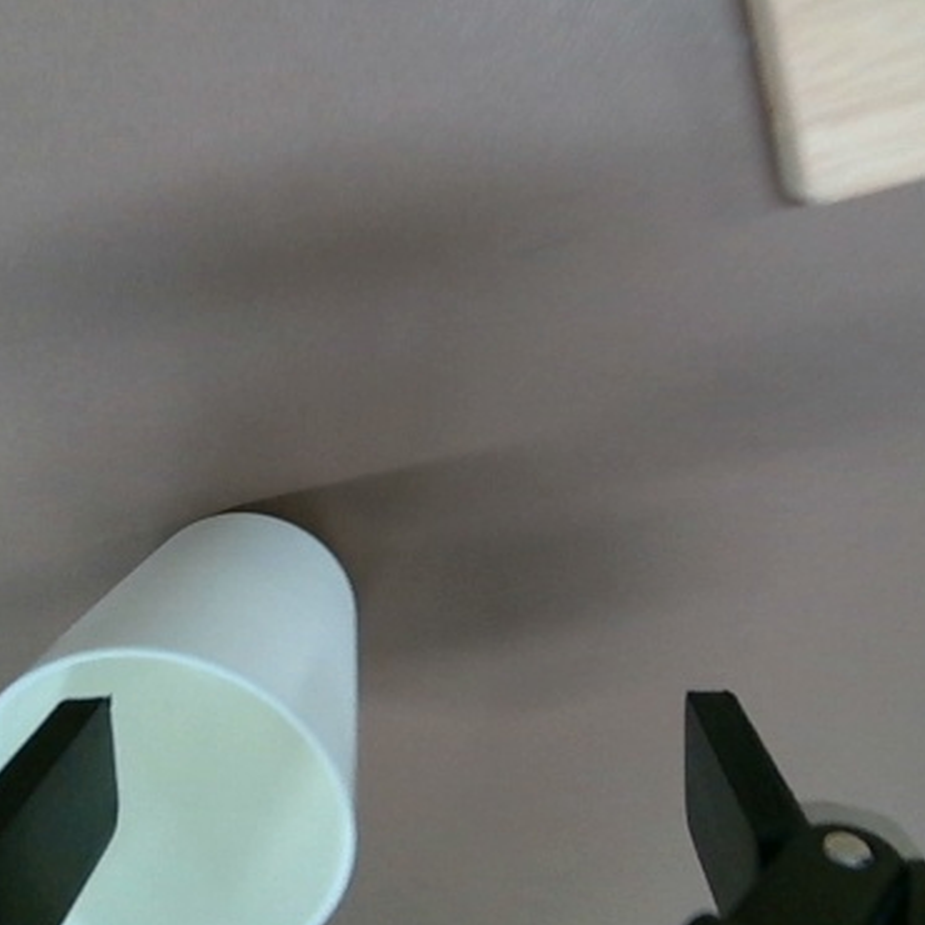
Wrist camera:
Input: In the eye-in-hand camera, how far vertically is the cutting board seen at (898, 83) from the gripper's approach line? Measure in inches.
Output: 4.4 inches up
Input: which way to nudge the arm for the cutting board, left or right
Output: right
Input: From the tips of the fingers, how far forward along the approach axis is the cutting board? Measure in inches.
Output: 2.1 inches
